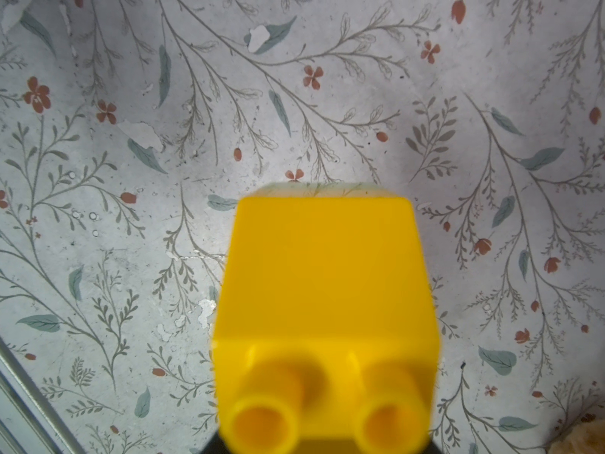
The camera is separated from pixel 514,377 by 19cm.
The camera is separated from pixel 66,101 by 18cm.
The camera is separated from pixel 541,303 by 18cm.
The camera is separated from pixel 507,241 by 17cm.
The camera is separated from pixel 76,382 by 23cm.
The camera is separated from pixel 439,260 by 18cm.
